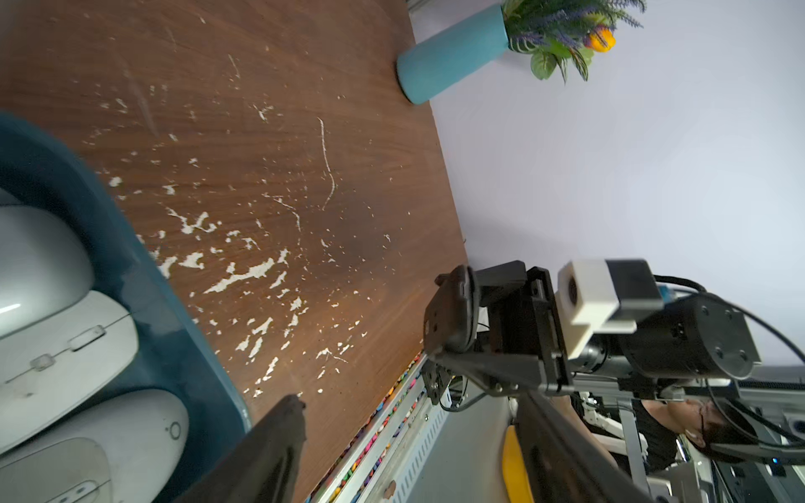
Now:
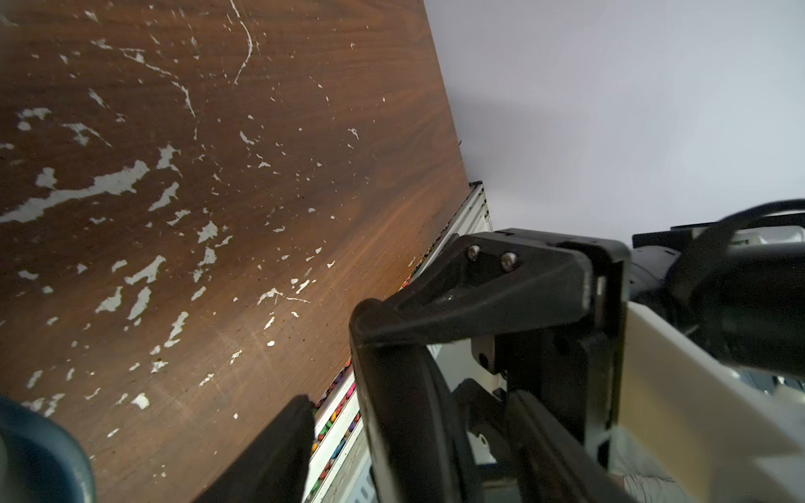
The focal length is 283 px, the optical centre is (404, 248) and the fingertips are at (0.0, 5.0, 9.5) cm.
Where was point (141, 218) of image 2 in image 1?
[265, 292]
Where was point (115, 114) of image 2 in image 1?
[264, 232]
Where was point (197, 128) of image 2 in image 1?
[300, 238]
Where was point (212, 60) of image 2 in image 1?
[312, 197]
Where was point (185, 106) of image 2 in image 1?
[296, 225]
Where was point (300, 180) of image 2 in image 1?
[351, 270]
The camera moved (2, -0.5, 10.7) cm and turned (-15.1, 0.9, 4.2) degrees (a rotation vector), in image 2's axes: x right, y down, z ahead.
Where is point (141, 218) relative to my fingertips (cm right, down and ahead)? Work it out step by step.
Match in image 1: (265, 292)
Lens distortion: small
With the camera's turn undone = (265, 292) rotated by (15.1, -0.9, -4.2) degrees = (262, 227)
Parallax in x = 262 - 141 = 121 px
Pixels from centre = 262 - 404 = -142 px
Depth = (focal length · move right - pixels from centre · move ahead) / parallax = (283 · 2 - (-142) · 10.7) / 121 = (566 - (-1519.4)) / 121 = 2085.4 / 121 = 17.2 cm
Right of the camera ≈ -16.1 cm
Down from the camera ≈ -1.7 cm
From the fingertips = (right, down, depth) - fingertips = (-16.1, -1.7, 17.2) - (0.0, 5.0, 9.5) = (-16.1, -6.7, 7.7) cm
Between the fingers? no
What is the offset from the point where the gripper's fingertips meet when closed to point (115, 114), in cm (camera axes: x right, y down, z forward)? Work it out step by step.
Match in image 1: (264, 232)
Lens distortion: small
With the camera's turn undone = (264, 232) rotated by (15.1, -0.9, -4.2) degrees = (248, 165)
Parallax in x = 248 - 115 = 133 px
Pixels from centre = 248 - 404 = -156 px
Depth = (focal length · move right - pixels from centre · move ahead) / parallax = (283 · 2 - (-156) · 10.7) / 133 = (566 - (-1669.2)) / 133 = 2235.2 / 133 = 16.8 cm
Right of the camera ≈ -17.3 cm
Down from the camera ≈ -7.4 cm
From the fingertips = (right, down, depth) - fingertips = (-17.3, -7.4, 16.8) - (0.0, 5.0, 9.5) = (-17.3, -12.4, 7.3) cm
Between the fingers? no
